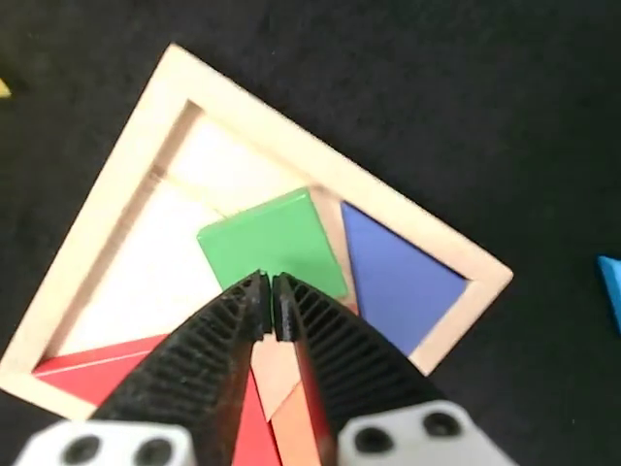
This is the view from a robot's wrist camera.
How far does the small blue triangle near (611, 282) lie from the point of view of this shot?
14.5 centimetres

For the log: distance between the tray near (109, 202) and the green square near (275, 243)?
5.0 centimetres

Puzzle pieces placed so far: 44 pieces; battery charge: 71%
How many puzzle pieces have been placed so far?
44 pieces

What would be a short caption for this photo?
Gripper over a colourful shape puzzle

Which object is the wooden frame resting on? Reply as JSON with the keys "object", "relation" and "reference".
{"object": "wooden frame", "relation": "on", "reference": "black surface"}

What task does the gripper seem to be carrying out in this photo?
Placing puzzle pieces in a tray

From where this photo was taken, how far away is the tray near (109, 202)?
13.1 centimetres

